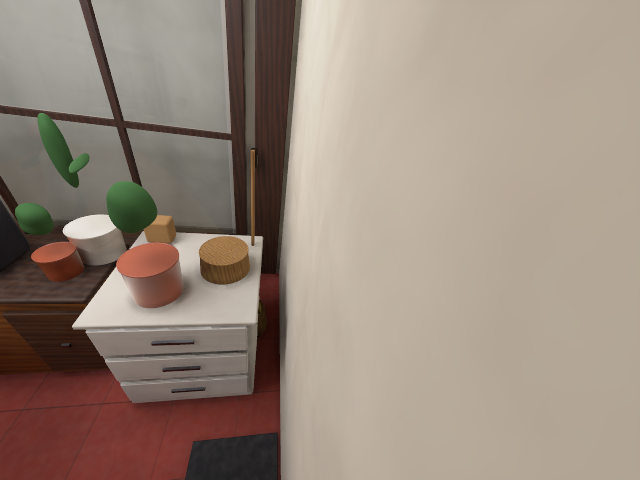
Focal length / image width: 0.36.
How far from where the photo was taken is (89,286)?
57.14 inches

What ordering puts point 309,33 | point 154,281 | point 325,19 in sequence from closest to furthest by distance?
1. point 325,19
2. point 309,33
3. point 154,281

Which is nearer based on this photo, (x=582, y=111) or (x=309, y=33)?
(x=582, y=111)

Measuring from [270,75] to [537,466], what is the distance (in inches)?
81.68

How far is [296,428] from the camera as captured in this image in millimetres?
966

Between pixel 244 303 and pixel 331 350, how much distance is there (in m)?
1.013

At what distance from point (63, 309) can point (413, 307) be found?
200.9 cm

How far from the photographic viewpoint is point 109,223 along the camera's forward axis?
1.577 m

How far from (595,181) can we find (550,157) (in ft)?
0.080

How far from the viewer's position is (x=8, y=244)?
1439 millimetres

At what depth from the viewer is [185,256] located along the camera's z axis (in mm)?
1641

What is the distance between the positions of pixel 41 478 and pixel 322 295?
2073 millimetres

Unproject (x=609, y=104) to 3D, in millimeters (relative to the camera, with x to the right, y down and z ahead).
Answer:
(121, -57, 105)

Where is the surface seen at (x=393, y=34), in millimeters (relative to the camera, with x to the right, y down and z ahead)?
(89, -250, 304)

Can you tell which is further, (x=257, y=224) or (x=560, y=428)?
(x=257, y=224)

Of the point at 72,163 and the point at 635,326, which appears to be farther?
the point at 72,163

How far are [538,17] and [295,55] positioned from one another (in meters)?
1.992

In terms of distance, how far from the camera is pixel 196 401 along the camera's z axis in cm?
177.7

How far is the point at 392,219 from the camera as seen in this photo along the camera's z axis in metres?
0.286

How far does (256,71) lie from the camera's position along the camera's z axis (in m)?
1.699

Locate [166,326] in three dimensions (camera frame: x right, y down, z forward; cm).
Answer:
(-76.6, 43.1, 124.9)

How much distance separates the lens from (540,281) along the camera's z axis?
0.128 metres

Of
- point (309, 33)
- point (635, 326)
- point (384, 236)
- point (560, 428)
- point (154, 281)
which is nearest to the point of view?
point (635, 326)
